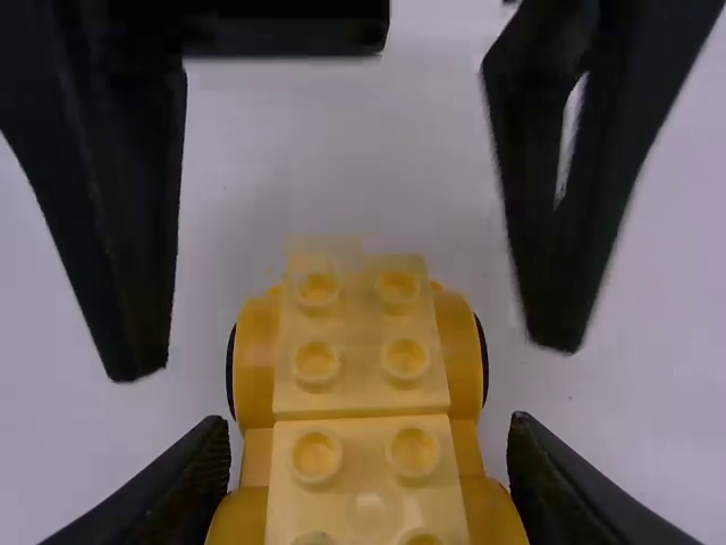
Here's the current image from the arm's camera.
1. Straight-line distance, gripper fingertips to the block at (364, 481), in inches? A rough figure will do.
~1 inch
